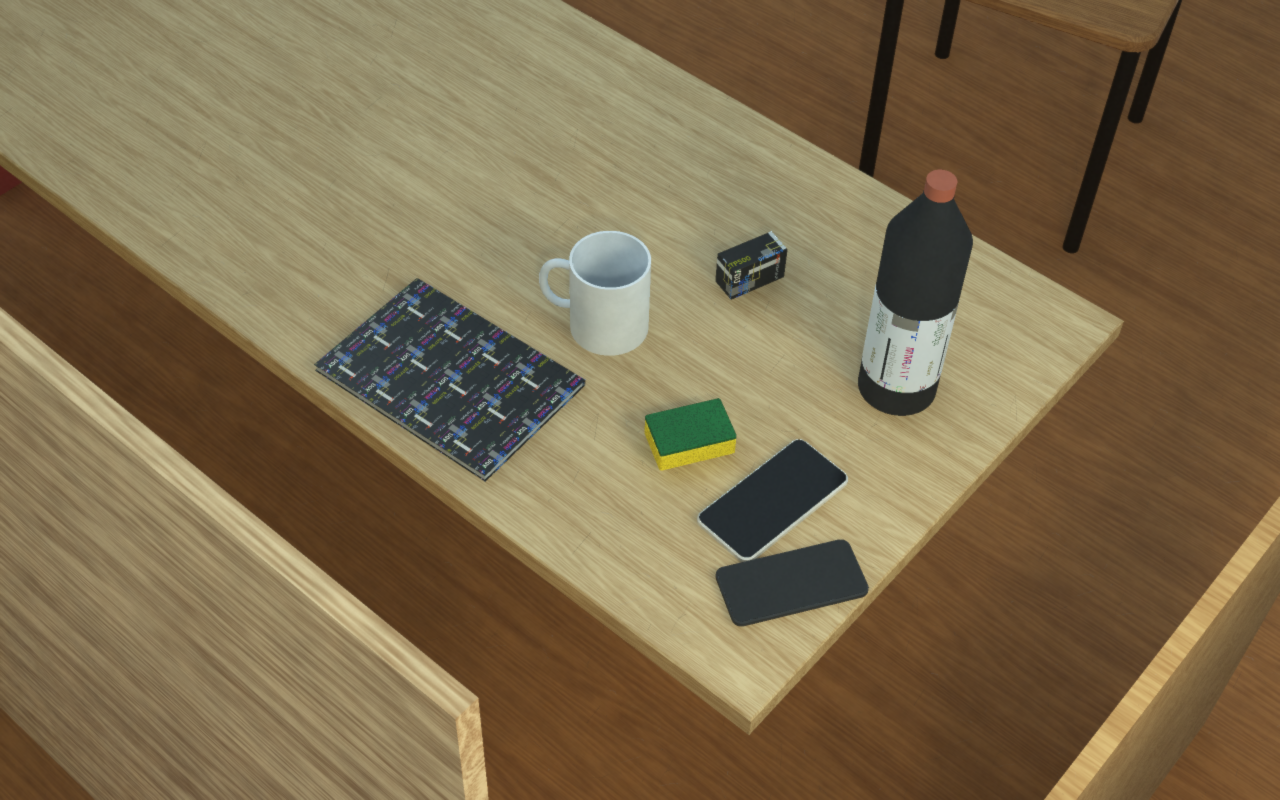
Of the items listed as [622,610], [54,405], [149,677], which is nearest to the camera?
[54,405]

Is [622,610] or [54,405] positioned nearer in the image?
[54,405]

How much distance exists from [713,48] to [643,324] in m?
1.45

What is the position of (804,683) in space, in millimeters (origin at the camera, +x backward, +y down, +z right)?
(-2350, 394, 228)

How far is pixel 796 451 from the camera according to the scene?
1.82 meters

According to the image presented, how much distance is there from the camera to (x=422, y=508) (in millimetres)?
2524

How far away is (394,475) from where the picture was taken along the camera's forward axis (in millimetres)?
2562

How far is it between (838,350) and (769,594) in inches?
13.70

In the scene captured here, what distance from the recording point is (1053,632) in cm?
241.2

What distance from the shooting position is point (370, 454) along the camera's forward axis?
258.7cm

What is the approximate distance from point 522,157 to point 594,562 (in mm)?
614

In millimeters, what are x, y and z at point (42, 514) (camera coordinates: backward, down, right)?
(-1457, 99, -514)

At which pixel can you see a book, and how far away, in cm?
[450, 378], 186.7 cm

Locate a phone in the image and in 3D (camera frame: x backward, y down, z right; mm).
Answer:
(772, 500), at (-1774, 105, 139)

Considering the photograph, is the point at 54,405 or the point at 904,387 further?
the point at 904,387

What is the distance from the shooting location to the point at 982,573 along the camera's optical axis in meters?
2.47

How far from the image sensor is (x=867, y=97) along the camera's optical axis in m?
3.14

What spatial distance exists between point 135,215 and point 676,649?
87.4 cm

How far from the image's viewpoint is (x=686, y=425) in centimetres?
180.6
